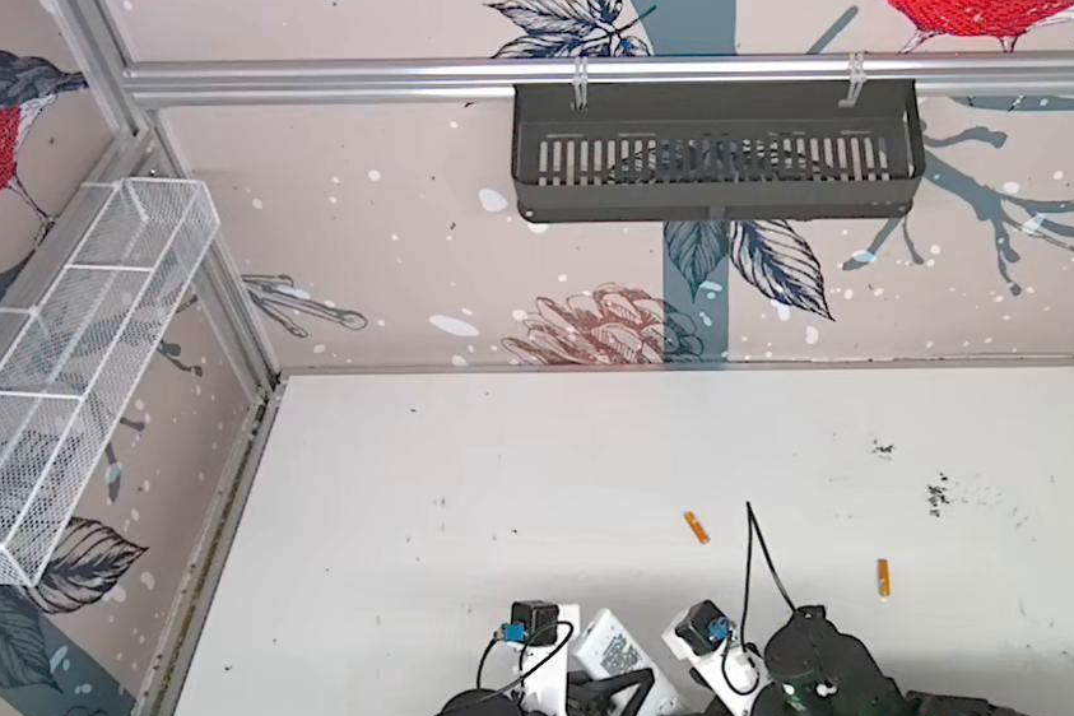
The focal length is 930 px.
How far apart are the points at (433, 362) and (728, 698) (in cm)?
74.9
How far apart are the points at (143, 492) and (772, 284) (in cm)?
79.3
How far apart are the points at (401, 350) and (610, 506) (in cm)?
40.0
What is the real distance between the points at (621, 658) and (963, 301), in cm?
72.9
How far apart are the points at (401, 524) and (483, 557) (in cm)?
11.4
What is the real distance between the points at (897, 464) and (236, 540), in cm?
80.1
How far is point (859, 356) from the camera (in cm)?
128.1
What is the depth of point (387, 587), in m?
1.048
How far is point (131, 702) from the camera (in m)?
1.000
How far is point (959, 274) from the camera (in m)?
1.199
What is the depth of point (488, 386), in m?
1.257
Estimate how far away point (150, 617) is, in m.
1.049
